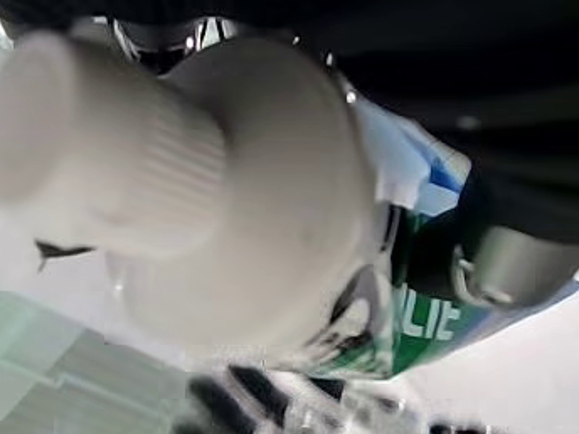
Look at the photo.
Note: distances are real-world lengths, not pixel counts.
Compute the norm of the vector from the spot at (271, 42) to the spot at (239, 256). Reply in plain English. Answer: 31 mm or so.
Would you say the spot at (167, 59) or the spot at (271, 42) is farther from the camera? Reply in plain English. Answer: It's the spot at (167, 59).
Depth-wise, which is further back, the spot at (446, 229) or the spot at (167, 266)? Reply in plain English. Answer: The more distant is the spot at (446, 229).
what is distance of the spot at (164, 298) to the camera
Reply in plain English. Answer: Close to 83 mm.
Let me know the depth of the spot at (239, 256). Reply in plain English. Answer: I'd say 77 mm.
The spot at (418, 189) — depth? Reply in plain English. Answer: Maybe 104 mm.
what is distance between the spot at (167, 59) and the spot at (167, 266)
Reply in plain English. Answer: I'd say 42 mm.
